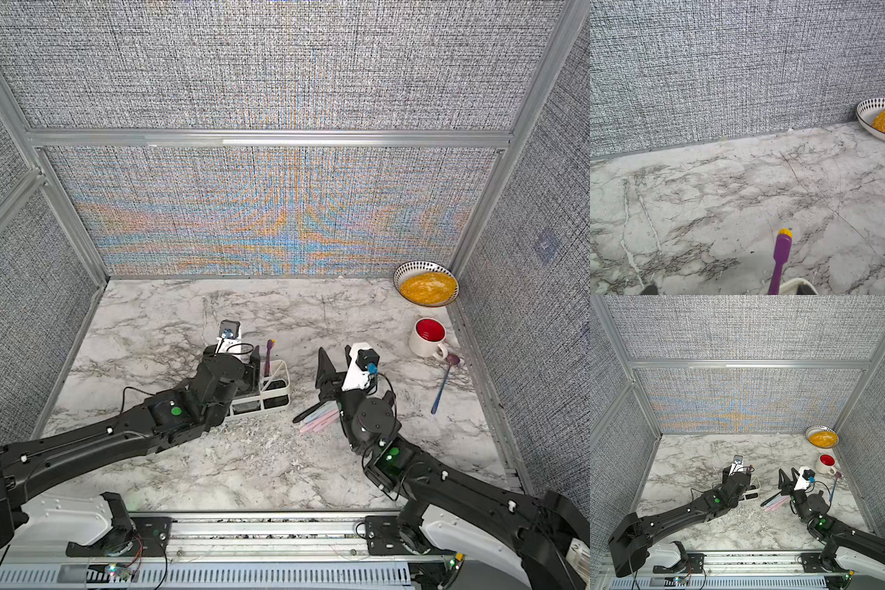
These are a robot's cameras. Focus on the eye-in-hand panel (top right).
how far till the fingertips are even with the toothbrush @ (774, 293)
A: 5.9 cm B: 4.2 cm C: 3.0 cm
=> A: 5.9 cm
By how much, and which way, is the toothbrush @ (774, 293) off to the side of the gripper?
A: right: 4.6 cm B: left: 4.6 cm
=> A: right: 4.6 cm
